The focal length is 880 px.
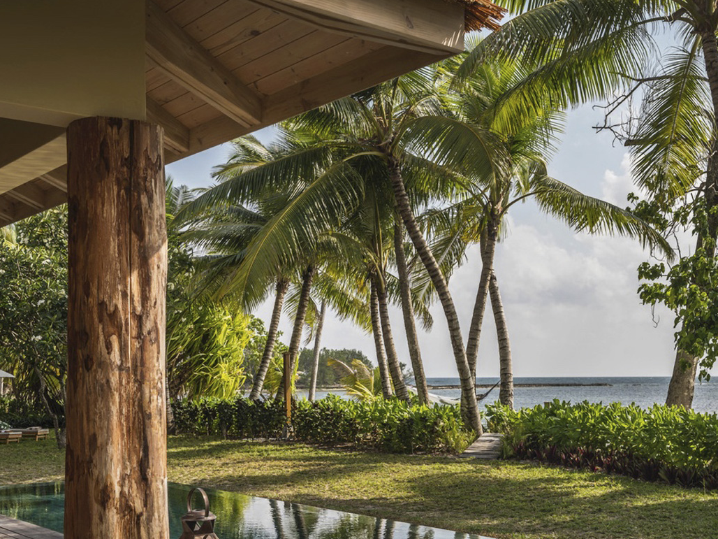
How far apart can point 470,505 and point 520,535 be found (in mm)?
1608

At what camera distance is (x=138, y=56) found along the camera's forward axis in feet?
10.6

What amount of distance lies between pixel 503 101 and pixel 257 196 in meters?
5.05

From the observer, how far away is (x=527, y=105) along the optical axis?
444 inches

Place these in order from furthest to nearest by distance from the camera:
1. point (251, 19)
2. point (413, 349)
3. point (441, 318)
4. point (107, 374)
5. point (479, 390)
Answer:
point (479, 390), point (441, 318), point (413, 349), point (251, 19), point (107, 374)

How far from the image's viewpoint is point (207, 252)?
19.1 metres

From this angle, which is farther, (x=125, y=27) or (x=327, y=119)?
(x=327, y=119)

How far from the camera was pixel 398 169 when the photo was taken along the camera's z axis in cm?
1373

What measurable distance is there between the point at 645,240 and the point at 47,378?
1175 centimetres

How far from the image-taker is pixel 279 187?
14628mm

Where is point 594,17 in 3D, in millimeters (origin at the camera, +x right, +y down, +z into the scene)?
(2670, -2849, 10176)

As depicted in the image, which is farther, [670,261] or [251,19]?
[670,261]

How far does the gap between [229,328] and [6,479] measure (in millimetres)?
9374

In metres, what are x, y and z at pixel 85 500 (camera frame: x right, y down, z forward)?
(-0.93, 0.79, 2.93)

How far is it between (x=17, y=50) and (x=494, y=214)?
1247 cm

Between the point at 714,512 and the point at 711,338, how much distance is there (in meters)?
2.92

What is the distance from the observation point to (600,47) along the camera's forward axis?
10414mm

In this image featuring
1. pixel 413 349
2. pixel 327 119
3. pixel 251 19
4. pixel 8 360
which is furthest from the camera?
pixel 8 360

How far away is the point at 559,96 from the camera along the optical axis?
1138 cm

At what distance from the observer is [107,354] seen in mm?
2976

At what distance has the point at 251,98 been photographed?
4.54 meters

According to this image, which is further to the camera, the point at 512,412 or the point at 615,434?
the point at 512,412

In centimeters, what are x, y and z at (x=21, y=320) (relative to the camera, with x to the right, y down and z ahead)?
(-598, 91, 1540)
